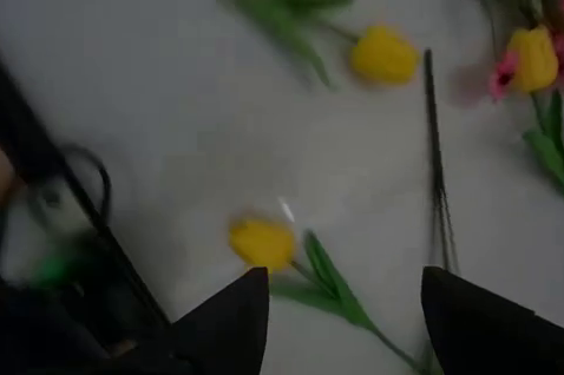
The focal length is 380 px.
### relative position of the yellow tulip at (385, 57) wrt fingertips in gripper coords
A) 3.9 cm to the right, 6.9 cm down and 18.6 cm forward
B) 3.9 cm to the left, 6.9 cm down and 18.6 cm forward
C) 3.9 cm to the right, 6.9 cm up and 18.6 cm forward
D) 3.9 cm to the left, 6.9 cm up and 18.6 cm forward
C) 3.9 cm to the right, 6.9 cm up and 18.6 cm forward

### left or right for the bloom at (261, 239)
A) left
B) right
A) left

### how far do the fingers have to go forward to get to the bloom at (261, 239)
A) 10.6 cm
B) 7.5 cm
C) 21.5 cm
D) 15.1 cm
D) 15.1 cm

### Along the direction of approach, how far does the green leaf at (327, 271) lie ahead of the tips?
A) 18.0 cm
B) 33.2 cm
A) 18.0 cm

